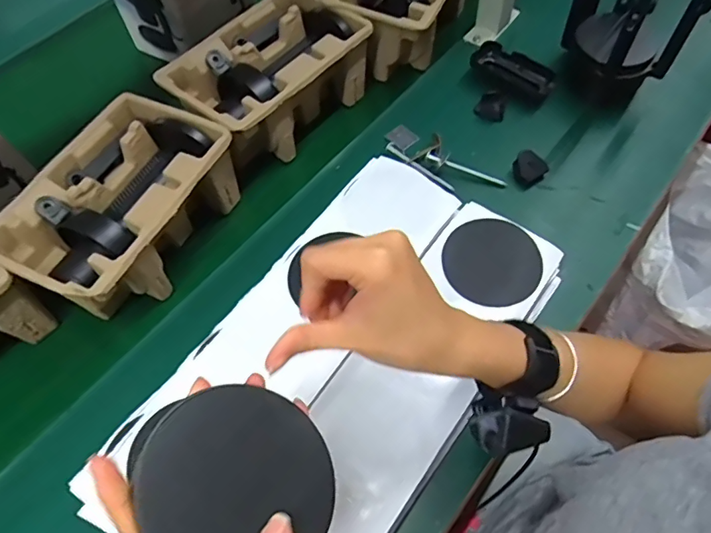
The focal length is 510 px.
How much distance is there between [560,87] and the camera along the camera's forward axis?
2.044 feet

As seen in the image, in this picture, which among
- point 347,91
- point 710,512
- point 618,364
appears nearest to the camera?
point 710,512

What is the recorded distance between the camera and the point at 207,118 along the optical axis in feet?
1.78

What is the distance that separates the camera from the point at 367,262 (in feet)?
0.92

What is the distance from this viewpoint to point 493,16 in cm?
69.8

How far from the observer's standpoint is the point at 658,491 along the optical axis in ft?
0.84

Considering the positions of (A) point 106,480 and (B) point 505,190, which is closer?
(A) point 106,480

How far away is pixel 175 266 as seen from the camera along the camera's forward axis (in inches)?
23.36

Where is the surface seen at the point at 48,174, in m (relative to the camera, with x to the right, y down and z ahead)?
(-0.305, -0.092, 0.522)

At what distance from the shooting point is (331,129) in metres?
0.69

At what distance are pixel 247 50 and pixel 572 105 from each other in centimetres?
40.0

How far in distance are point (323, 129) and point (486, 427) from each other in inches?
18.57

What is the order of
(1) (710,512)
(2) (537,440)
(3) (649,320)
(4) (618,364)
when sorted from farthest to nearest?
1. (3) (649,320)
2. (4) (618,364)
3. (2) (537,440)
4. (1) (710,512)

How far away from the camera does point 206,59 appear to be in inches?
23.46

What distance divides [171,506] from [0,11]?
91.1 centimetres

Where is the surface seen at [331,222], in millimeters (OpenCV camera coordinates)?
(-23, -45, 517)

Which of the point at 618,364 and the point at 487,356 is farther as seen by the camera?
the point at 618,364

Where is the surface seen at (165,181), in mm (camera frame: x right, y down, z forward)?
(-186, -83, 510)

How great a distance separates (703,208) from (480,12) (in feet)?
1.95

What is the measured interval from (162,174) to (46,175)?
0.12 meters

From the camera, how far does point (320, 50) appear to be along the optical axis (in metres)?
0.58

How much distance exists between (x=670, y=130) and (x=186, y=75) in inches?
23.98

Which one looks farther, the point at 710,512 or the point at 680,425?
the point at 680,425
